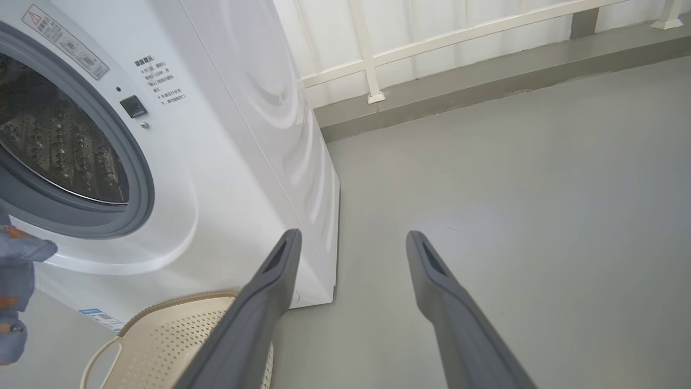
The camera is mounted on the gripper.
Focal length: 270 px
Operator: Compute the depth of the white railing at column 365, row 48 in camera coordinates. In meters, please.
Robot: 1.020
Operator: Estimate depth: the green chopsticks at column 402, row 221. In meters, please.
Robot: green chopsticks not visible
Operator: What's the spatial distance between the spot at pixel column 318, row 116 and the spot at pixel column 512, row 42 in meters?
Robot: 0.867
